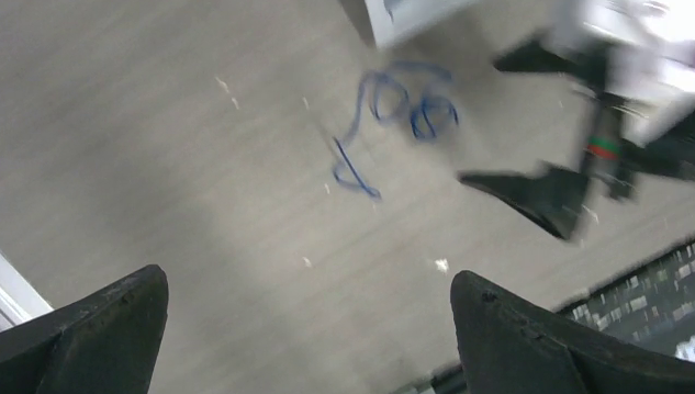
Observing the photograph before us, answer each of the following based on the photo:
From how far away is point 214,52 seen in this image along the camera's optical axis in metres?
0.365

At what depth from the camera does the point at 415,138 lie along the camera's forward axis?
1.319 feet

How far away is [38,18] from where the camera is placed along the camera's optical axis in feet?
1.128

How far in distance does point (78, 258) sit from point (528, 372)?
40.9cm

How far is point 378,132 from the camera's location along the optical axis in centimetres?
39.7

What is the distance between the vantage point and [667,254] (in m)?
0.458

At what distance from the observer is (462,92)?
1.297 feet

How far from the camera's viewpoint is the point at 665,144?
218 mm

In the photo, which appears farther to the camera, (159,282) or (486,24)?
(486,24)

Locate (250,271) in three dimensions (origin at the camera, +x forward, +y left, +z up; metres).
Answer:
(0.420, 0.087, -0.067)

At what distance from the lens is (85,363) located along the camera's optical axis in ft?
0.297

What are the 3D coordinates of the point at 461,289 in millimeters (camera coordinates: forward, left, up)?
(138, -33, -27)

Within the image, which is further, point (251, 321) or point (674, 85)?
point (251, 321)

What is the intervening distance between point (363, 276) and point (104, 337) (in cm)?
34.2

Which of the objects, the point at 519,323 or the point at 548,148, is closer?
the point at 519,323

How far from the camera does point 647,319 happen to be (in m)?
0.474

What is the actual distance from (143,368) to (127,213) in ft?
0.994

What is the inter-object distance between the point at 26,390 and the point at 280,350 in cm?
39.2

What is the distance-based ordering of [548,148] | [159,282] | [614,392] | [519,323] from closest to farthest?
1. [614,392]
2. [519,323]
3. [159,282]
4. [548,148]

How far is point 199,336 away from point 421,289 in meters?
0.212

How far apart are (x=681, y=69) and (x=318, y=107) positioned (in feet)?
0.868

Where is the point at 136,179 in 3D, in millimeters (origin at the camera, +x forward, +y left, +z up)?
(386, 176, 15)

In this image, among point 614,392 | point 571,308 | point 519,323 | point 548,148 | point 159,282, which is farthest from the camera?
point 571,308
